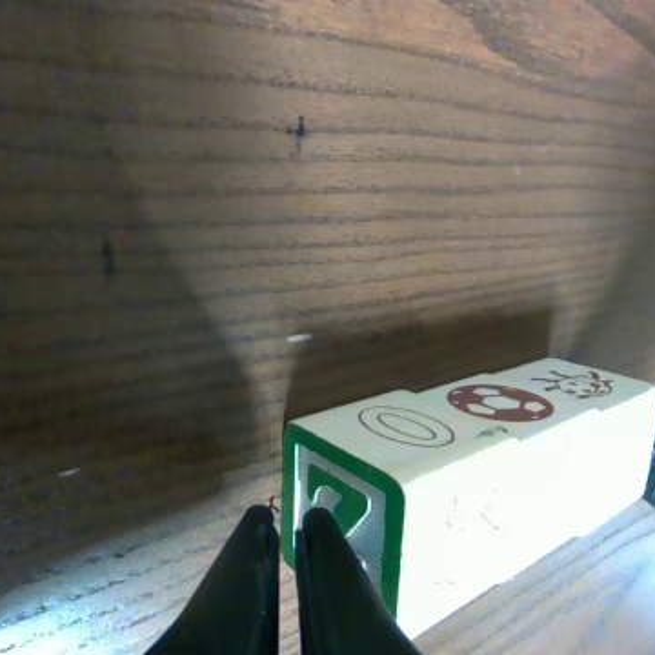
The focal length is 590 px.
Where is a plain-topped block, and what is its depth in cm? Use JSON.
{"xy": [468, 472], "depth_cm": 9.7}
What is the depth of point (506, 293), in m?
0.145
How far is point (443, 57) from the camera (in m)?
0.116
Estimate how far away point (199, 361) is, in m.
0.096
